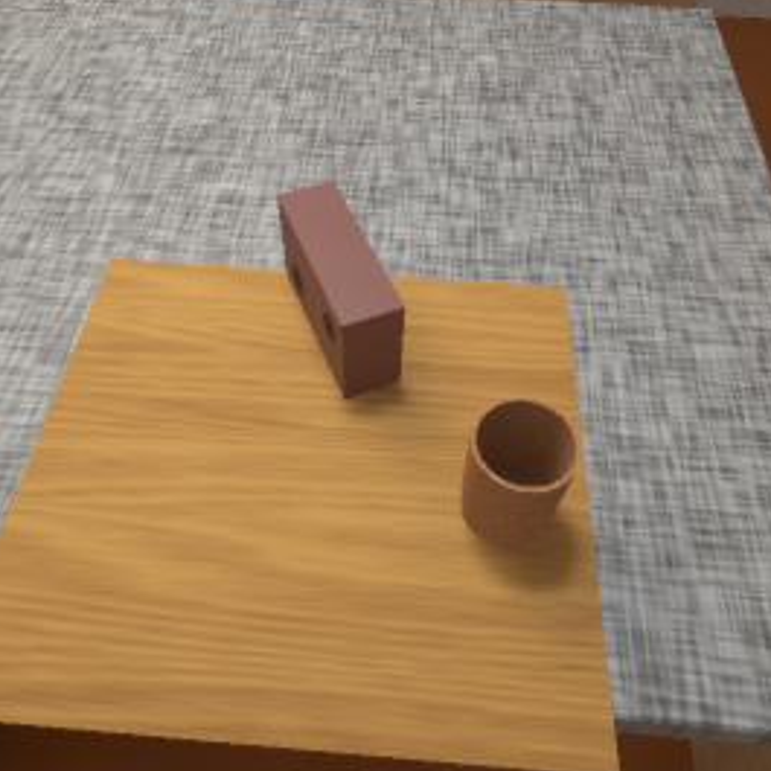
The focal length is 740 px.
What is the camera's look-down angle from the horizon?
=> 55 degrees
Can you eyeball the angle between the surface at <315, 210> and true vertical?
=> 90 degrees
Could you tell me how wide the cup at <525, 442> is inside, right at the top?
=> 4.6 centimeters
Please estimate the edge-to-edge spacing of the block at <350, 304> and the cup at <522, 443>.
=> 7.2 centimeters
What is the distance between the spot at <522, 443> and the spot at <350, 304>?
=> 11.6 centimeters
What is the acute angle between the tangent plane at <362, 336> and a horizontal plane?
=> 89 degrees
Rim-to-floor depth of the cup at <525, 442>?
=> 6.0 centimeters
